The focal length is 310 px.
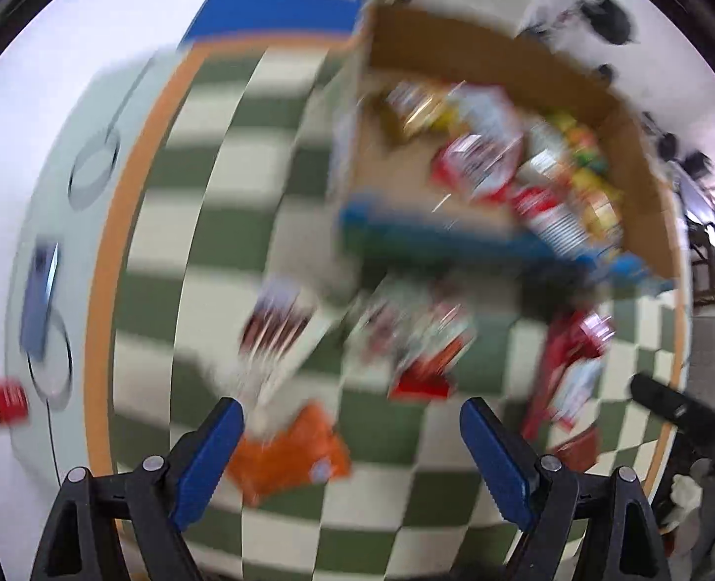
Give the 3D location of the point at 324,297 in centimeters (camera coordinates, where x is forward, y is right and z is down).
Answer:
(26.2, -2.8, 0.6)

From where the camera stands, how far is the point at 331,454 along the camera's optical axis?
9.16 inches

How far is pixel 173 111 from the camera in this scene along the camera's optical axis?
0.913 ft

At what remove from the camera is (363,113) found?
0.903 ft

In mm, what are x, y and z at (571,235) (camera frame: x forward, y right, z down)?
(251, 217, -60)

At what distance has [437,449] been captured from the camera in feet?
0.822

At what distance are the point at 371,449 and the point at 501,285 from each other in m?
0.198

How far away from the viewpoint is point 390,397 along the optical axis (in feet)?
0.835

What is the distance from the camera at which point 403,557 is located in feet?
0.753

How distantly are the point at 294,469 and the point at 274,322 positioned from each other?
0.132 metres

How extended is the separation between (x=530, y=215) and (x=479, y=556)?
386mm

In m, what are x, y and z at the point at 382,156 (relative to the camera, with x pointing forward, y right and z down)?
(0.270, 0.024, -0.128)

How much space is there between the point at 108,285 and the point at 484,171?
40.1 centimetres

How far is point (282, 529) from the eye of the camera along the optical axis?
0.746ft

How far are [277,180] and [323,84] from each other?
0.139 meters

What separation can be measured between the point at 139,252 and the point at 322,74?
0.938 feet

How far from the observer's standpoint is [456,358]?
10.27 inches

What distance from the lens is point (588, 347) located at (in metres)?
0.241
